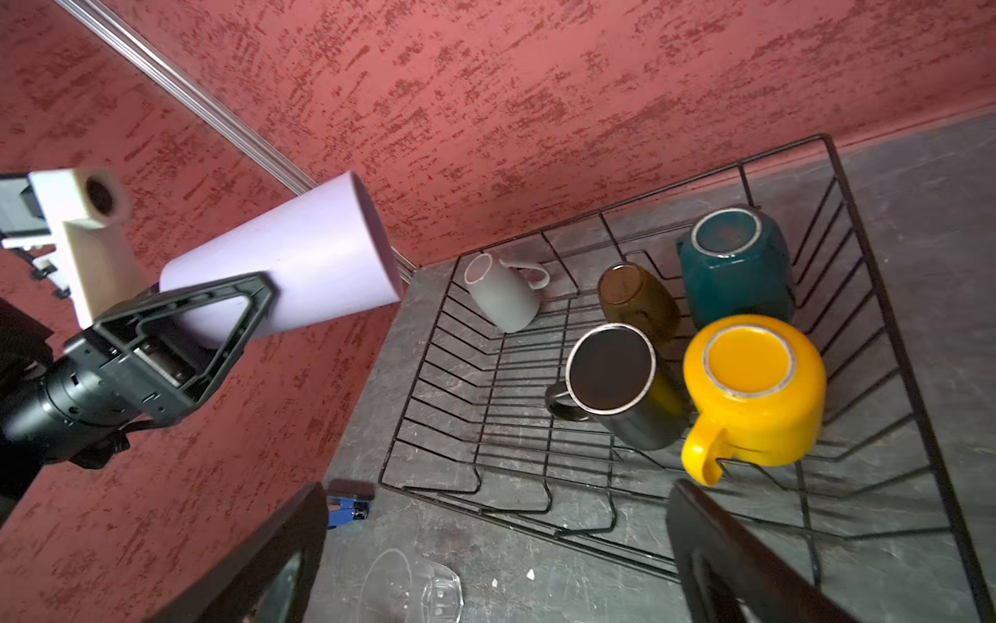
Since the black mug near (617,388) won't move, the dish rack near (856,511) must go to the left in the image to meet it.
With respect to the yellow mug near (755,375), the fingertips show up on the left side of the frame.
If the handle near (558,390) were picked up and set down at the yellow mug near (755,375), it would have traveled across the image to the right.
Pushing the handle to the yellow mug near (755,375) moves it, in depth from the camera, closer
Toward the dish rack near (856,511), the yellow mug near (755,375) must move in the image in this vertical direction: down.
